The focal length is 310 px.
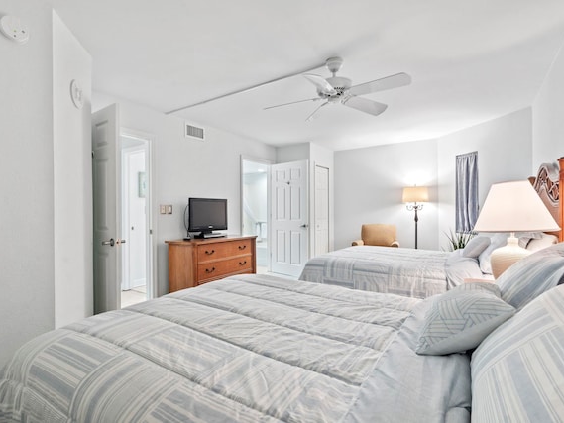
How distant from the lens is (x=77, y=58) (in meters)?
2.27

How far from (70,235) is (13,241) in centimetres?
51

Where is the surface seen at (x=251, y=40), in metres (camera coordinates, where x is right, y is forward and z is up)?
(-0.23, 2.25, 1.26)

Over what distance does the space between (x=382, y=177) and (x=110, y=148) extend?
468 centimetres

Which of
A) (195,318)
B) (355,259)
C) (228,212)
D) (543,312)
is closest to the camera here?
(543,312)

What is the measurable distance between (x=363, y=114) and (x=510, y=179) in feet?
6.94

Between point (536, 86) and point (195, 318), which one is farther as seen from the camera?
point (536, 86)

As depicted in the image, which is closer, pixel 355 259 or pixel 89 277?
pixel 89 277

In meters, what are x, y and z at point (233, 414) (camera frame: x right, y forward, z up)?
(-0.12, 0.74, -0.49)

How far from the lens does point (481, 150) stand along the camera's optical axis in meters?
4.51

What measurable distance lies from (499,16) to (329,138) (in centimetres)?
334

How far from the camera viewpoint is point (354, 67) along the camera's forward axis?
270cm

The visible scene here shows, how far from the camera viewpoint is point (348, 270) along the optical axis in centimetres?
312

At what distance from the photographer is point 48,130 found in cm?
194

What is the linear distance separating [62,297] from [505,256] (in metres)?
3.06

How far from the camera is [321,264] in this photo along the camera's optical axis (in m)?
3.28

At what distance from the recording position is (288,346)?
1088 mm

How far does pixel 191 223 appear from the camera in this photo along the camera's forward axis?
3.99 metres

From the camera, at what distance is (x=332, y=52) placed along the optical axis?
2434mm

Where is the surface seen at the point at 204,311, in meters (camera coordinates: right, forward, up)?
(-0.37, 1.44, -0.47)

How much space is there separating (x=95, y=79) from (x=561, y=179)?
3.92m

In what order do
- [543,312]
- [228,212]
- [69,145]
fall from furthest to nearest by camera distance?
[228,212] > [69,145] > [543,312]
